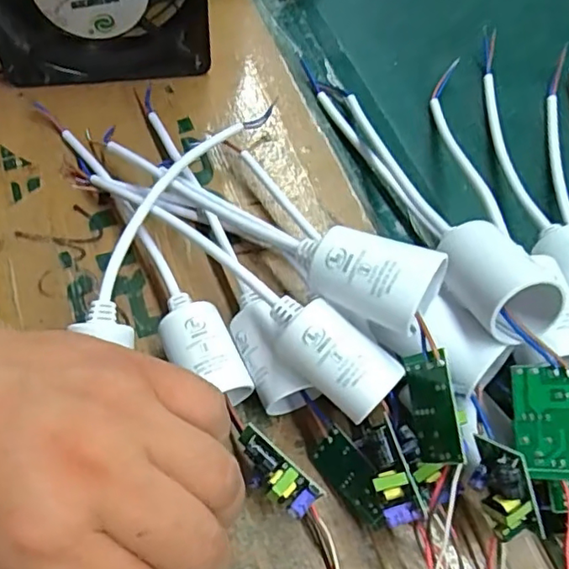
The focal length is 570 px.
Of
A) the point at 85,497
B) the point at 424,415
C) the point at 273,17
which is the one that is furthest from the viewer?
the point at 273,17

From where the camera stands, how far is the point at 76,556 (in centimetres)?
14.6

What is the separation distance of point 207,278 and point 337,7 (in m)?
0.22

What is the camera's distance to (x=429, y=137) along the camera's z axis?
1.114 ft

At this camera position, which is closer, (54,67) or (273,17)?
(54,67)

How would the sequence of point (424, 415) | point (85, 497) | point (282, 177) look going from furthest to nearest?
point (282, 177)
point (424, 415)
point (85, 497)

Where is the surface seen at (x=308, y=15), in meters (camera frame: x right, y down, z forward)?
(0.014, -0.177, 0.387)

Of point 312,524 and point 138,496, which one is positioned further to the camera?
point 312,524

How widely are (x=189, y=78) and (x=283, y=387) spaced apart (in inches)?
8.31

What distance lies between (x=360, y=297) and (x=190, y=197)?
4.19 inches

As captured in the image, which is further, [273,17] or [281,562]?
[273,17]

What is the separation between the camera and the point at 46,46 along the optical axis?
0.32m

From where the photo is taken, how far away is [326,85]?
352mm

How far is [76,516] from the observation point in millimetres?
147

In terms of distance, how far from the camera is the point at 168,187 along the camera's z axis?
270 millimetres

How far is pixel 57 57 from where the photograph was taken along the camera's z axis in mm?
328

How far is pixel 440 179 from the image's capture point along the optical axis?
1.052 feet

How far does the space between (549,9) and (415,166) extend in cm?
17.3

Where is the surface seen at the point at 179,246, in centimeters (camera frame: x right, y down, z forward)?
(-5.4, -1.9, 28.5)

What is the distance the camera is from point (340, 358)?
0.20 m

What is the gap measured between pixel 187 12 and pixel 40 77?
0.311 ft

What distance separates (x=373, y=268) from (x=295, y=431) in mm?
83

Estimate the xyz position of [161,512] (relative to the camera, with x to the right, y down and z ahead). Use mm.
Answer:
(-36, 66, 159)
